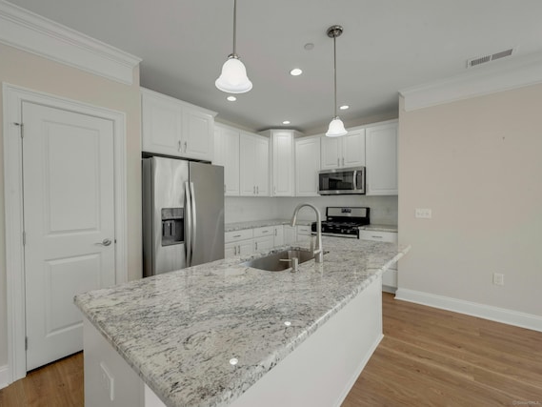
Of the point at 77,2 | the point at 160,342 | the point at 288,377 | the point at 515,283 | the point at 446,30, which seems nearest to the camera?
the point at 160,342

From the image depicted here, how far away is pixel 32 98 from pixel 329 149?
3.63 meters

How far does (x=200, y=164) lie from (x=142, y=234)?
925 millimetres

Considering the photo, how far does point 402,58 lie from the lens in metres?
2.46

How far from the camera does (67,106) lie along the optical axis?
1.96m

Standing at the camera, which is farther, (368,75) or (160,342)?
(368,75)

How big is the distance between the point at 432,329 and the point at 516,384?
74cm

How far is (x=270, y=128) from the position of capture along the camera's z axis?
15.5 ft

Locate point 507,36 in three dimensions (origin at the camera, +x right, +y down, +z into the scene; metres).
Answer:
(1.92, -1.36, 2.16)

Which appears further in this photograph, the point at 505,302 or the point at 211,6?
the point at 505,302

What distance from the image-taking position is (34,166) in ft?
5.96

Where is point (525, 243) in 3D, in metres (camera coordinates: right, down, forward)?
(2.52, 0.40, 2.65)

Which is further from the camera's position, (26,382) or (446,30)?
(446,30)

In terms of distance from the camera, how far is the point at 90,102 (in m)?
2.08

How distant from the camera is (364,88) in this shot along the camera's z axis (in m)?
3.08

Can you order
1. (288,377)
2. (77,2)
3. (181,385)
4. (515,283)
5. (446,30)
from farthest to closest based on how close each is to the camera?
(515,283) > (446,30) > (77,2) > (288,377) > (181,385)

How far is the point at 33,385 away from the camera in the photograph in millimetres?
1721

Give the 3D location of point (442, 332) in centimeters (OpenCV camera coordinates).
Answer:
(165, 125, 255)

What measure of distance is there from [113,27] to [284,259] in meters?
2.19

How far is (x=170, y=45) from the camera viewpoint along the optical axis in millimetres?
2154

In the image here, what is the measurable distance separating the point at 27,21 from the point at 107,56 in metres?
0.52

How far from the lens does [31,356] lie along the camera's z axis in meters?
1.83

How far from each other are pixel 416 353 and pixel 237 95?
3300mm
